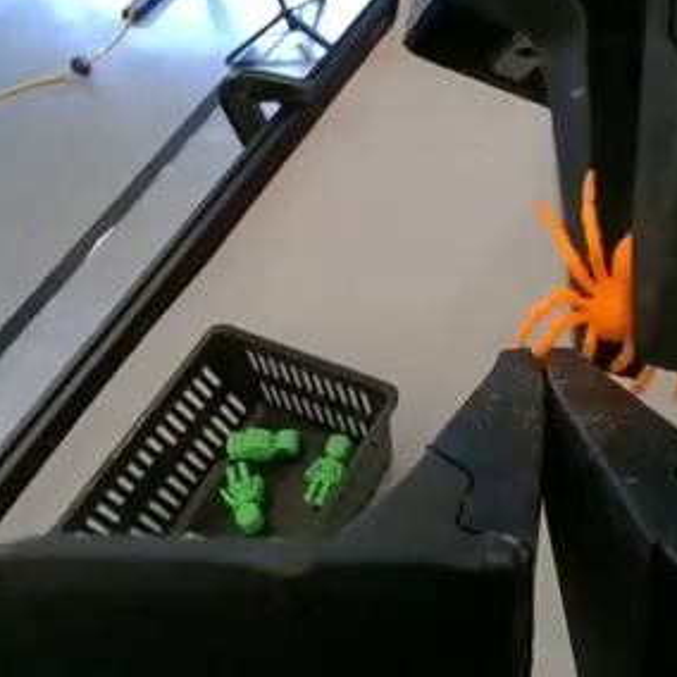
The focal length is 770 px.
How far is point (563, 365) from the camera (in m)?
0.099
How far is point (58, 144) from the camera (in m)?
2.191
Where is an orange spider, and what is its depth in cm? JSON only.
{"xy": [597, 296], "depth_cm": 11.8}
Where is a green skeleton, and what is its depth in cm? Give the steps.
Location: (323, 489)
Edge pixels: (305, 502), (349, 440)
Apparent span = √((349 − 305)² + (502 − 440)²) = 76 px
Real span ≈ 3.3 cm
Distance = focal length × real span / apparent span = 770 × 3.3 / 76 = 33.4 cm
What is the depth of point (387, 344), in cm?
40.5
